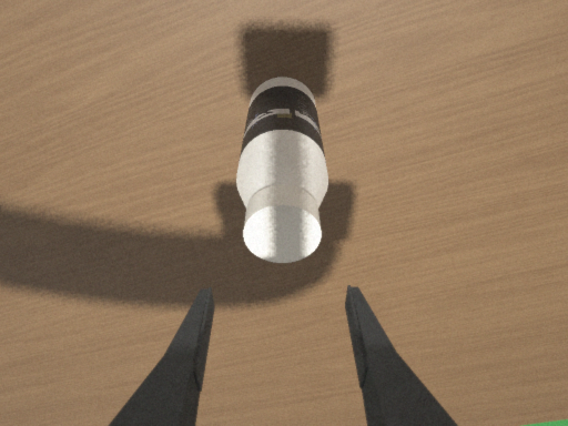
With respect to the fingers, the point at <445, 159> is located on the right.
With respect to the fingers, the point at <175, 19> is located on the left.
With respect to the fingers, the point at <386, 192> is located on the right.
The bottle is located 5.2 cm from the end effector's fingertips.
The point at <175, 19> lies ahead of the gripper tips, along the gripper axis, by 14.8 cm.
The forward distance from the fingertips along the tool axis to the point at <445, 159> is 14.7 cm.
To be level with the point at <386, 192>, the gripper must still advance 14.8 cm.
